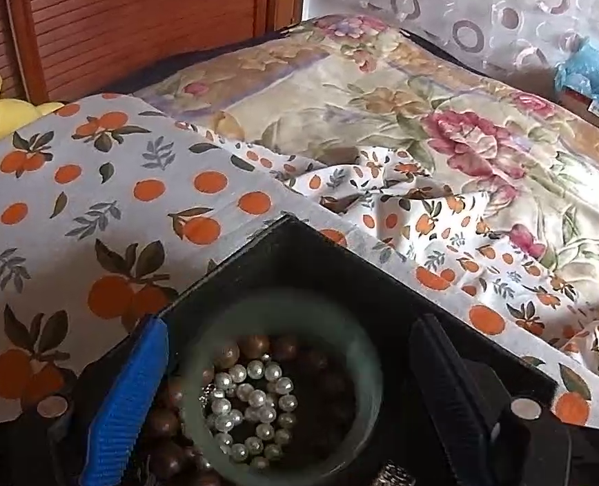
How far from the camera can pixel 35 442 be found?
61mm

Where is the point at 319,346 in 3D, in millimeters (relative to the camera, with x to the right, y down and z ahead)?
(8, 43, 172)

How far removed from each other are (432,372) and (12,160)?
12.69 inches

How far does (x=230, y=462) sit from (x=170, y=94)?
29.25 inches

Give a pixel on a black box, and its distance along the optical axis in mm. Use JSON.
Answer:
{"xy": [291, 228], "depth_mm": 170}

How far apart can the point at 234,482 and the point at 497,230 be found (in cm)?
64.8

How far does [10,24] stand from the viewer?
0.592 metres

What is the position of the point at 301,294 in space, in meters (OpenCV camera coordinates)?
(0.001, 0.021, 0.176)

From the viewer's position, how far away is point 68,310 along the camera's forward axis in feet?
0.638

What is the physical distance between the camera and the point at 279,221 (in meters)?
0.169

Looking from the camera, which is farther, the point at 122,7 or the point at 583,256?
the point at 122,7

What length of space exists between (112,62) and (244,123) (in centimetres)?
36.4

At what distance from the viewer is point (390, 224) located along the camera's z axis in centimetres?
55.6

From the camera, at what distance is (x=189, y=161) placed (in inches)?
11.05

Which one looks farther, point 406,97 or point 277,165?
point 406,97

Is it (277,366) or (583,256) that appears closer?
(277,366)

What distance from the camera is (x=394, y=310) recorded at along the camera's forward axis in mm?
155

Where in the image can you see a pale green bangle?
(364, 413)

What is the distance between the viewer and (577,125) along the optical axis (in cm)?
94.1
